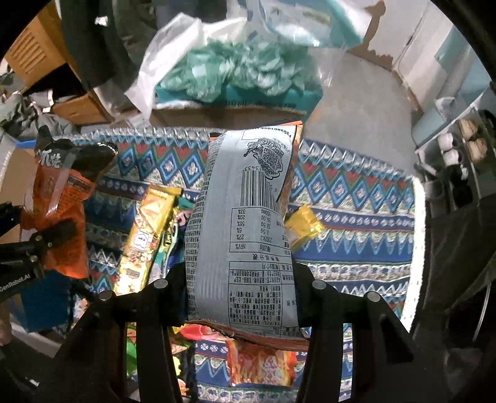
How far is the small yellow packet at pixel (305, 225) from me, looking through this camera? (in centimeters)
I'd estimate 22.4 cm.

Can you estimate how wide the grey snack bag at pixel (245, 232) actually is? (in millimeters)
My estimate is 49 mm.

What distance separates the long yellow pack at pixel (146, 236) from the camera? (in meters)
About 0.211 m.

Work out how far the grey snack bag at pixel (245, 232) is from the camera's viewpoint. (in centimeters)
It's roughly 8.6 cm from the lens.

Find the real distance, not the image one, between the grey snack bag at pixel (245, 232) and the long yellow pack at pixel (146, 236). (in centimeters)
Just about 17.5 cm.

